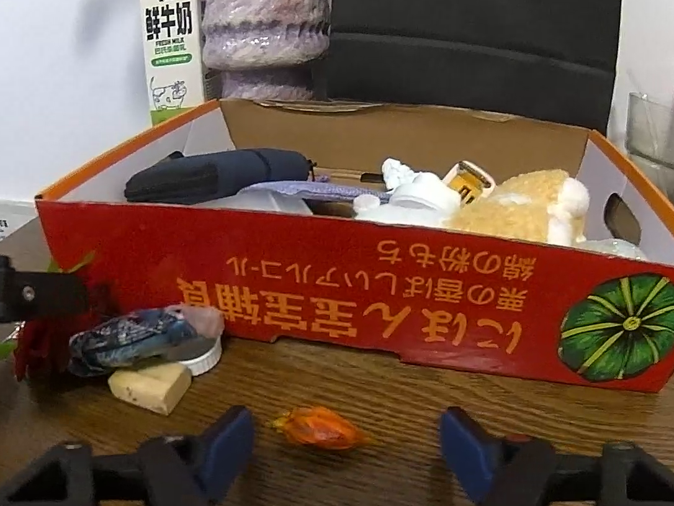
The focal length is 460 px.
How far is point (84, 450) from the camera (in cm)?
8.1
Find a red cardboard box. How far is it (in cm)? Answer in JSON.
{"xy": [378, 293], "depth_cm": 18.3}
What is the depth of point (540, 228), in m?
0.175
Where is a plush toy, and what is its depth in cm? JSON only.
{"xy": [521, 212], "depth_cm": 18.4}
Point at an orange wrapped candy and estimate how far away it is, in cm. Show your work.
Position in the image: (323, 428)
Endpoints: (272, 420), (366, 434)
Size in pixels = sqrt((366 - 272)^2 + (434 - 420)^2) = 95 px
Physical size: about 3.5 cm
Depth = focal length * physical size / size in pixels = 460 * 3.5 / 95 = 16.9 cm
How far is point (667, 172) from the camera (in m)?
0.330
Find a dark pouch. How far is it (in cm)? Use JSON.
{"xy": [217, 176], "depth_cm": 24.0}
